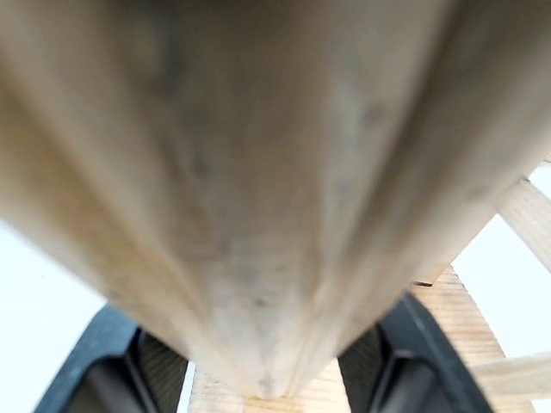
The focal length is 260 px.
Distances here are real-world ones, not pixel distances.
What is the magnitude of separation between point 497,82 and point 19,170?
0.249 feet

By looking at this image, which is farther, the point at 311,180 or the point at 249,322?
the point at 249,322

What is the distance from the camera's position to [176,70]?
37 mm

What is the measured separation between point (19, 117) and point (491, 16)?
2.72 inches

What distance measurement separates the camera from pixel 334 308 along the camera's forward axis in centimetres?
6.2

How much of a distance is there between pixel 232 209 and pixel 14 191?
0.124ft

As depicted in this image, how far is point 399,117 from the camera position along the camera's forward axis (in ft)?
0.131

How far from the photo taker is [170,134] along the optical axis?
40mm

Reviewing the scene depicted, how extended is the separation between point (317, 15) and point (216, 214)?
0.032 m

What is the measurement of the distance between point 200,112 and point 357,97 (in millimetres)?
23

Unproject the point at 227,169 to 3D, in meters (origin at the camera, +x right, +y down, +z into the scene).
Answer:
(-0.007, -0.008, 0.042)

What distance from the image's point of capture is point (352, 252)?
52 millimetres

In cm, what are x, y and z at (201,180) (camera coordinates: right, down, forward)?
(-1.1, -0.7, 4.3)

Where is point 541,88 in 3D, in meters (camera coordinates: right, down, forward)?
(0.041, -0.020, 0.039)

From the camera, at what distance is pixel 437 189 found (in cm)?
4.7

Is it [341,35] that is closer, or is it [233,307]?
[341,35]

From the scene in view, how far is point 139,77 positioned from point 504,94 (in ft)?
0.178

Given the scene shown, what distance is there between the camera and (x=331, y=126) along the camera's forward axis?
40 mm

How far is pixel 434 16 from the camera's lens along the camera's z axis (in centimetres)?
3.4

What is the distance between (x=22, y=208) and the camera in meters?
0.046
